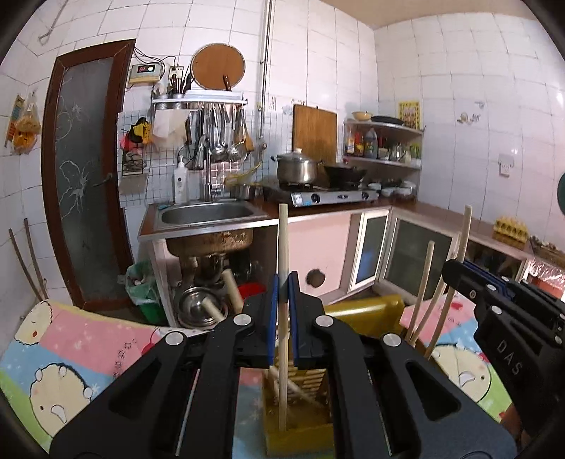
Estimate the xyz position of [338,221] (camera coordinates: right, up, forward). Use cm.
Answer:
(34.0, 1.7, 129.4)

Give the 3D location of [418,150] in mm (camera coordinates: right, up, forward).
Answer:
(1228, 674, 1619)

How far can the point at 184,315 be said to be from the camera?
0.990 metres

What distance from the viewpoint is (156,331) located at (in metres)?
0.286

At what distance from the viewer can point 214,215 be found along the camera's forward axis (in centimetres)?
102.9

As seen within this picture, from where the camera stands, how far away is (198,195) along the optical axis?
1302 mm

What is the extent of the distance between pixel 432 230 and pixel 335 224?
66.1cm

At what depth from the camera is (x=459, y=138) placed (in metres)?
1.267

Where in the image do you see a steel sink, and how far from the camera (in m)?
[208, 215], 1.026 m

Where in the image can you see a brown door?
[84,169]

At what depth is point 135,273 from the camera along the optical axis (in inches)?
42.63

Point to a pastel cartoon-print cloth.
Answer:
[81,353]

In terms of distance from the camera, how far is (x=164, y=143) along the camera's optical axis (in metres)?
1.027

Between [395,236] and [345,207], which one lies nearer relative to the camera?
[345,207]

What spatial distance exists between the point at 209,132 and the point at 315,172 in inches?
26.92

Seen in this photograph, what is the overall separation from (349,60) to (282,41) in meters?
0.745

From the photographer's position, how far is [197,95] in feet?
3.552

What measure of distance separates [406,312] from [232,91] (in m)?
1.473

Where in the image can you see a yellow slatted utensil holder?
(300, 428)

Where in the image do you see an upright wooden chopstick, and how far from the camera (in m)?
(282, 243), 0.135 m

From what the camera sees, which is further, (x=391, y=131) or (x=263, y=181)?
(x=391, y=131)

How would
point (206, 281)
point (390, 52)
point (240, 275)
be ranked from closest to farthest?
1. point (206, 281)
2. point (240, 275)
3. point (390, 52)
